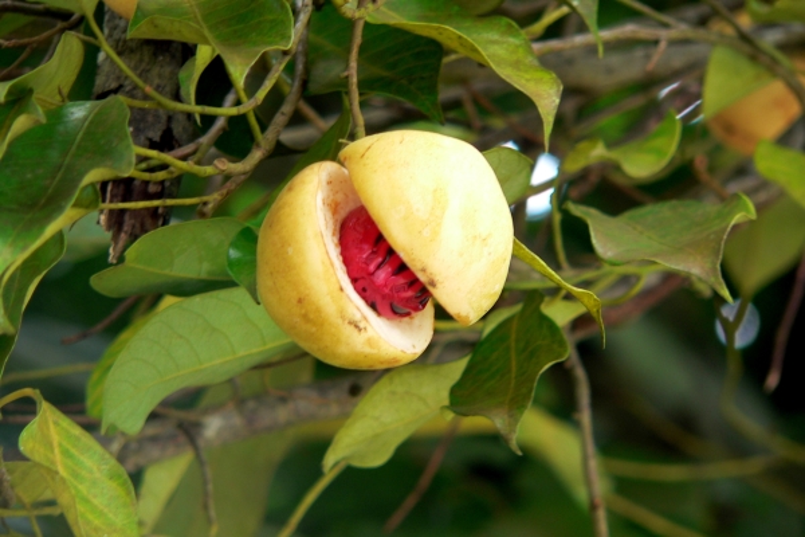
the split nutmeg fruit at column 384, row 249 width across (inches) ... 2.8
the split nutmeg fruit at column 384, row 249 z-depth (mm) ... 380
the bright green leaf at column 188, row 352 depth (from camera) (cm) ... 44.6
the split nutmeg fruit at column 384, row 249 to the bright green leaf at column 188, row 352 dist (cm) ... 9.9
